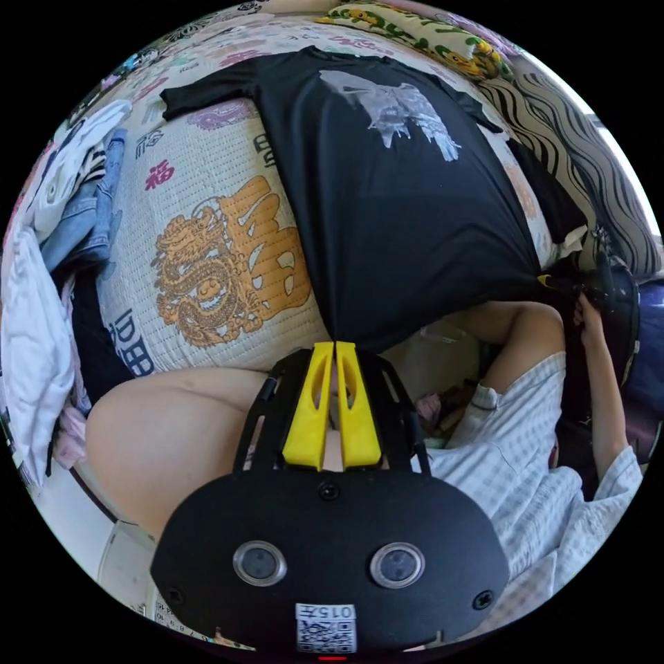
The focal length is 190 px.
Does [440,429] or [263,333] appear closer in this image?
[263,333]

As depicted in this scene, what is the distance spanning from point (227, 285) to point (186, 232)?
88 mm

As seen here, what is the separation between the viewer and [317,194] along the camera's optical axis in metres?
0.173

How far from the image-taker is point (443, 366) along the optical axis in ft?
2.591

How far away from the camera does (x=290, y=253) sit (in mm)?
194

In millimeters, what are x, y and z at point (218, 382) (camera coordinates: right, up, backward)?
(-127, -47, -187)

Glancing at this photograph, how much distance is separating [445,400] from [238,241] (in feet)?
2.868

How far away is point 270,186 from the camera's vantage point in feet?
0.579

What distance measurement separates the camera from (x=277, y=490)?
4.5cm

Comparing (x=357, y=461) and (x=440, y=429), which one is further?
(x=440, y=429)

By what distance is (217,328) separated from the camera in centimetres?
18.6

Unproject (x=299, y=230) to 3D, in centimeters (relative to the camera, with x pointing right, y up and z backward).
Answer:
(-3.8, 11.4, -18.5)

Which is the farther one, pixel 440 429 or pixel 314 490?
pixel 440 429

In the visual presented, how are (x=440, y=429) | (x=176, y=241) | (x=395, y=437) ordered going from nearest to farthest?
(x=395, y=437) → (x=176, y=241) → (x=440, y=429)

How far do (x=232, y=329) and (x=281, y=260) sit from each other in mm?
90

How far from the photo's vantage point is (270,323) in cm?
20.0

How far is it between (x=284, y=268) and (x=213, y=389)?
0.152 metres

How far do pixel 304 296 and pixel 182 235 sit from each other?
16.5 cm

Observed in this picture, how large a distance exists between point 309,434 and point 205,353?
0.177 meters

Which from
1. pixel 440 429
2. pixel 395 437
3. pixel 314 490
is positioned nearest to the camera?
pixel 314 490

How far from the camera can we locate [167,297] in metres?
0.166

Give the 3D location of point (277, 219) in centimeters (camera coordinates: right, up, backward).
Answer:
(-6.4, 13.2, -18.6)

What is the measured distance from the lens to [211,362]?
0.621ft
